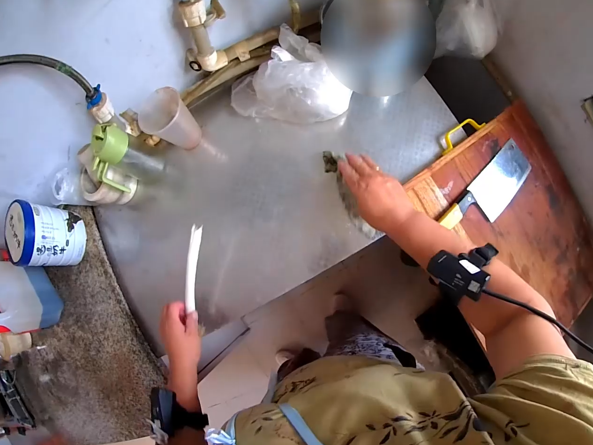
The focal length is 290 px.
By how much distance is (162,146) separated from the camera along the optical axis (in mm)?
564

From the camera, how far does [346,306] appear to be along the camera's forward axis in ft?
4.048

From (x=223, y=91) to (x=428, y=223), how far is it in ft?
1.590

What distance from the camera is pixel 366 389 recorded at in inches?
9.54

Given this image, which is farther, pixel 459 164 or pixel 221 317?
pixel 221 317

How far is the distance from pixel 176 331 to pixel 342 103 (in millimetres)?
485

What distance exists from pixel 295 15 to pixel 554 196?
65.2 cm

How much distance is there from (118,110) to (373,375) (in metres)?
0.621

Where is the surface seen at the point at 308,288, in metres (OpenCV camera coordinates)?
(0.045, 0.270, 1.171)

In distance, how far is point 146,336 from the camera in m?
0.544

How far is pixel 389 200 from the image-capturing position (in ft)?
1.264

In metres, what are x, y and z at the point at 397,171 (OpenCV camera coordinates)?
(0.185, -0.093, 0.503)

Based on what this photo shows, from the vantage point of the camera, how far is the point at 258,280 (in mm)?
520

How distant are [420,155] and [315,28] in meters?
0.335

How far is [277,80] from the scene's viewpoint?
1.441ft

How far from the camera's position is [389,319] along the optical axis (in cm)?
115.8

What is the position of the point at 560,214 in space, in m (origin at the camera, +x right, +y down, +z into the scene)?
(0.585, -0.005, 0.446)

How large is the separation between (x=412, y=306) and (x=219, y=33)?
47.26 inches

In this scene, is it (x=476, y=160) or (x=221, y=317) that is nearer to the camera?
(x=476, y=160)

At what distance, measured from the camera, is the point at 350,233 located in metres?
0.503
